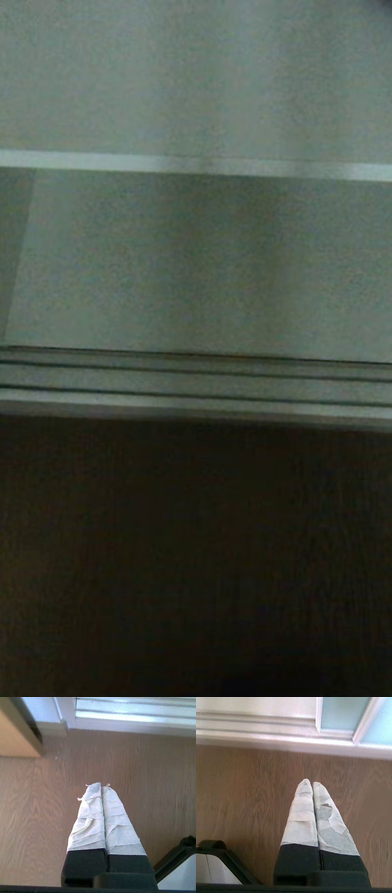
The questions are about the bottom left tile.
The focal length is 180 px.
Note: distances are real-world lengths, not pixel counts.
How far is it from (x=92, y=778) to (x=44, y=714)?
268 millimetres

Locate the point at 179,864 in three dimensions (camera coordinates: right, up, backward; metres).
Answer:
(0.181, -0.155, -0.407)

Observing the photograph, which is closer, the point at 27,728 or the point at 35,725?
the point at 27,728

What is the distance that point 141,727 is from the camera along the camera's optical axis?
2.149 feet

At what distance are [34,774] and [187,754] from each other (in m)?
0.574

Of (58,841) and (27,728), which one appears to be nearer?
(27,728)

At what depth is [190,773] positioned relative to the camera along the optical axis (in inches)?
26.93

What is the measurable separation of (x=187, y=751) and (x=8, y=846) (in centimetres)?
74.5

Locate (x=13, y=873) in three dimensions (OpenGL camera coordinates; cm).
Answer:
(-30.5, -28.0, -60.6)

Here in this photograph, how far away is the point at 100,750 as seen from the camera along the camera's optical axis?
67.2 cm

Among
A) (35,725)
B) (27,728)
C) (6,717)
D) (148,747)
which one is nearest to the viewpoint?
(6,717)

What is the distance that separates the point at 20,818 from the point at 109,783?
1.145 ft

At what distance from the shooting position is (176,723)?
0.625m

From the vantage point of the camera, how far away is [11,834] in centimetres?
61.8

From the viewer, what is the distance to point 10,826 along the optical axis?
2.036 ft

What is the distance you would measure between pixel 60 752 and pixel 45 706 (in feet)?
0.596

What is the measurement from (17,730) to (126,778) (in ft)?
1.312

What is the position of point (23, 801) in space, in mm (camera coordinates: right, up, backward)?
(-276, -22, -632)

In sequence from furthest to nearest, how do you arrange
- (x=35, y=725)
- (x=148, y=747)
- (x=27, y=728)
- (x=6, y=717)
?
(x=148, y=747), (x=35, y=725), (x=27, y=728), (x=6, y=717)

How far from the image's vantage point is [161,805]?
2.190ft

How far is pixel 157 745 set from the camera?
0.686 m

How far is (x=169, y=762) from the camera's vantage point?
683 mm

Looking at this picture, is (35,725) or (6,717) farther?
(35,725)
